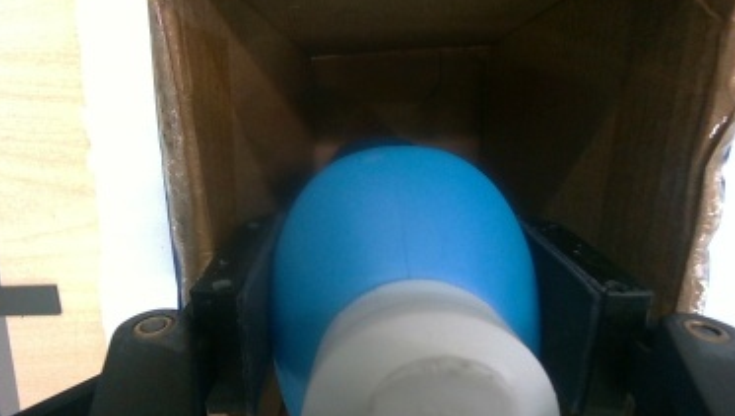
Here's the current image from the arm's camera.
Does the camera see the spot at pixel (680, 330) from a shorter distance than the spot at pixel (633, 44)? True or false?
true

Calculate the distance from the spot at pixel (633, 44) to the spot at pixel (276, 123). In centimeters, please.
9.8

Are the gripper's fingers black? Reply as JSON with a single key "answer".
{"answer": "yes"}

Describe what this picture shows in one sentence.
A black gripper holds a rounded blue object with a pale grey end over an open cardboard box.

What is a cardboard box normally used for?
It is used for storing or shipping things.

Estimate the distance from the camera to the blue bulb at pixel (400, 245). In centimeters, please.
7.6

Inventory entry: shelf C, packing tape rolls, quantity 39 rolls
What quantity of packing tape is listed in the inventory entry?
39 rolls

